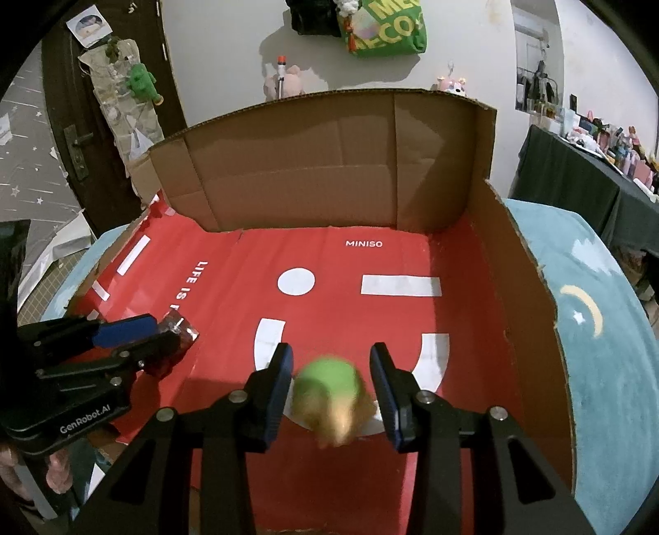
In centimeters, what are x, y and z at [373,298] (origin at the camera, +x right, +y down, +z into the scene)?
(3.3, 1.0, 19.4)

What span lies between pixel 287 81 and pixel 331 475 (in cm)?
123.7

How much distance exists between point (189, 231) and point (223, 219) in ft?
0.166

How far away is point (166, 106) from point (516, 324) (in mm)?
1597

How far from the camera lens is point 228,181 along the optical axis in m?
0.239

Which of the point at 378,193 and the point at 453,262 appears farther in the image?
the point at 378,193

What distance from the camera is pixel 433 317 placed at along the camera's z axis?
0.572 ft

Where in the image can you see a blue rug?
(609,329)

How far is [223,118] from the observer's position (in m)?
0.185

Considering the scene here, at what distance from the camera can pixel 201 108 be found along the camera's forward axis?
101.3 cm

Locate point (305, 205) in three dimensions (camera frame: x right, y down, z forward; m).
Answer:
(-0.025, -0.082, 0.247)

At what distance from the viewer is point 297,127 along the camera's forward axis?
0.614 feet

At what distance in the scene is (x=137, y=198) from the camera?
0.895 m

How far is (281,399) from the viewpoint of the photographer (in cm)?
8.5

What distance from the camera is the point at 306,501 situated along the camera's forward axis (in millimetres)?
100

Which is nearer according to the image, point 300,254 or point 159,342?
point 159,342

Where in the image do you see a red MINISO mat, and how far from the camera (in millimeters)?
(370, 263), 220 millimeters

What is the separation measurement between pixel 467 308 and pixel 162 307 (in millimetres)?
274

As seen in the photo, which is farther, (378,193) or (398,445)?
(378,193)
